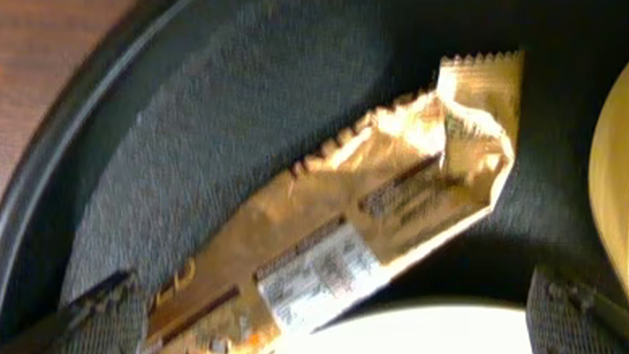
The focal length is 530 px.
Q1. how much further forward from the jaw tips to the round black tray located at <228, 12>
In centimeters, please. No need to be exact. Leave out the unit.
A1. 7

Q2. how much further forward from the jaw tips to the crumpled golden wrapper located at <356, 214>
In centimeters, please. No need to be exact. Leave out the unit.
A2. 5

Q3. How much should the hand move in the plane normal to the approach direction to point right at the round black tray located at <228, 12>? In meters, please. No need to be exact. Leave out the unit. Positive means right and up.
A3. -0.03, 0.03

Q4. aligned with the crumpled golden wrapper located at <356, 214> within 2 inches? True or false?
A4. True.

